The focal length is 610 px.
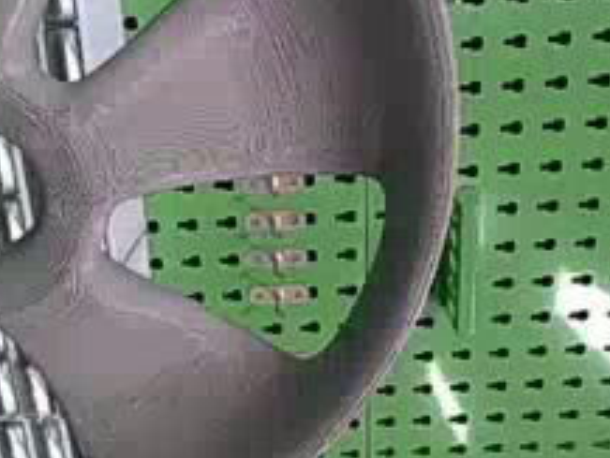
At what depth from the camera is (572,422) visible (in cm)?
87.9

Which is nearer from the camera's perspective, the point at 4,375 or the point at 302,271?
the point at 4,375

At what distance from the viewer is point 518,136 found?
2.480 ft

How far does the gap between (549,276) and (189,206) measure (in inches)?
18.61

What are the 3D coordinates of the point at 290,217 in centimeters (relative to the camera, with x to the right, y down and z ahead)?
(-2.0, -1.4, 76.9)

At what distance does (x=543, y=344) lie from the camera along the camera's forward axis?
840 millimetres

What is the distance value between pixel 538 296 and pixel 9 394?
2.157 ft

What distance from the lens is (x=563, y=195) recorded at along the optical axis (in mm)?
781

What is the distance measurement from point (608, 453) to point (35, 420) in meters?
0.768

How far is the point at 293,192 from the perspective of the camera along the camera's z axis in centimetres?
75.9

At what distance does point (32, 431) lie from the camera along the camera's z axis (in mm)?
661

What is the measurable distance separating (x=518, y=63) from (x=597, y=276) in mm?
294

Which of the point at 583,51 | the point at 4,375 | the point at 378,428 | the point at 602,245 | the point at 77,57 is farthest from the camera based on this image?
the point at 378,428

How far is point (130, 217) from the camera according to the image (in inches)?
27.12

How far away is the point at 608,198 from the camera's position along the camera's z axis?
78.6 centimetres

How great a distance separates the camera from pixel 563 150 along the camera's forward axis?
76.5 centimetres

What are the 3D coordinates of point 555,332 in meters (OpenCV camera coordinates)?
(0.324, 0.136, 0.836)

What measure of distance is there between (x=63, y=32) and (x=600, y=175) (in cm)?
63.7

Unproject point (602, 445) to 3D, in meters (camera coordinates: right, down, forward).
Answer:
(0.409, 0.301, 0.893)

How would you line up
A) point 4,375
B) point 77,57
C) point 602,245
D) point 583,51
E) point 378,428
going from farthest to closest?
point 378,428 → point 602,245 → point 583,51 → point 4,375 → point 77,57

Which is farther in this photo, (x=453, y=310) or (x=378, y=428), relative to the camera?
(x=378, y=428)

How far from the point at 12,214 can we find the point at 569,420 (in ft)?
2.521
